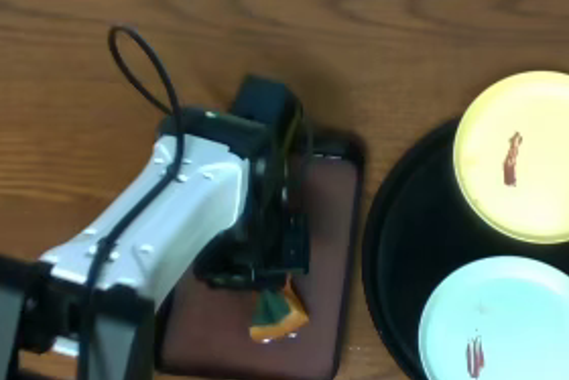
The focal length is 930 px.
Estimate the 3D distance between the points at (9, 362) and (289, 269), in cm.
35.2
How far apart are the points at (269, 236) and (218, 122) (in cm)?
14.4
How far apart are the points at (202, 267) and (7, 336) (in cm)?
34.3
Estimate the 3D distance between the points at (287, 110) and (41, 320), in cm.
31.4
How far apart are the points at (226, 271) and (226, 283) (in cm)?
1.2
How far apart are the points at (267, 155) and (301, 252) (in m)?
0.168
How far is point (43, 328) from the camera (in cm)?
51.4
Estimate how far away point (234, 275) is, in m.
0.808
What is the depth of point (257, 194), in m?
0.688
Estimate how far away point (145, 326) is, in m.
0.478
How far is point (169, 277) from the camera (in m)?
0.562
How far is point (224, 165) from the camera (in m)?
0.613
